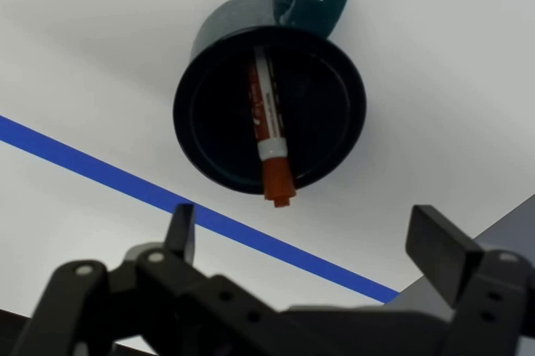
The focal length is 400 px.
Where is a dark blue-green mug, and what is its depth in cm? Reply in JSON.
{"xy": [283, 20], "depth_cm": 19.8}
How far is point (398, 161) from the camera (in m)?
0.345
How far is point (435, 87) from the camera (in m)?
0.303
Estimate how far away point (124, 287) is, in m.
0.111
